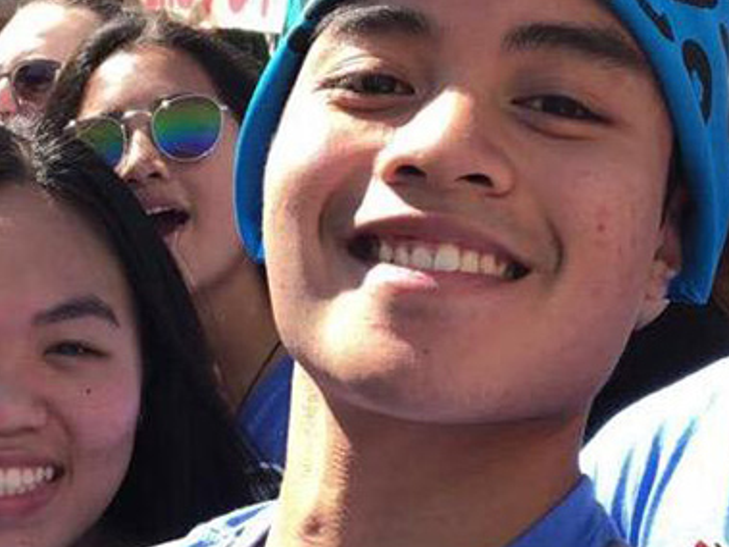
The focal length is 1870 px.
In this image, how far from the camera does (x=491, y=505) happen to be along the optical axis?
168cm

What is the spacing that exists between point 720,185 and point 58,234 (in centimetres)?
109

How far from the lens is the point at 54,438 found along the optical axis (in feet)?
8.03

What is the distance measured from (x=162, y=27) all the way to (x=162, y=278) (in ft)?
5.32

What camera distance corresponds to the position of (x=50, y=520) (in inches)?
95.5

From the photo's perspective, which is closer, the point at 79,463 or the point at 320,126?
the point at 320,126

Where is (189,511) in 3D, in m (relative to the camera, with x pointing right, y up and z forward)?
(-0.25, -0.34, 2.64)

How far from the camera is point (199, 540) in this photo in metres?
2.01

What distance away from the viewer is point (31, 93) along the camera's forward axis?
5025 millimetres

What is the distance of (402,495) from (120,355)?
0.92 metres

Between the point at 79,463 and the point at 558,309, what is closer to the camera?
the point at 558,309

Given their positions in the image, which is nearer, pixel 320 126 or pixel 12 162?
pixel 320 126

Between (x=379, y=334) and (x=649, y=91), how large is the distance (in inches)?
13.2

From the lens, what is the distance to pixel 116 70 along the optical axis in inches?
159

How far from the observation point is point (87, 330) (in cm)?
251

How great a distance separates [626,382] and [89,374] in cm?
181

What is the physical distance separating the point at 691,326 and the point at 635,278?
98.8 inches

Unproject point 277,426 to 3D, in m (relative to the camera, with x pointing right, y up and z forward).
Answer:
(-0.16, -0.29, 3.51)

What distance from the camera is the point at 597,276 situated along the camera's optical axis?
65.8 inches

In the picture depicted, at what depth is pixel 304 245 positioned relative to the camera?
1.72 meters

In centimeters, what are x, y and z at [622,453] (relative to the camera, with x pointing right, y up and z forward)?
(42, -29, 307)
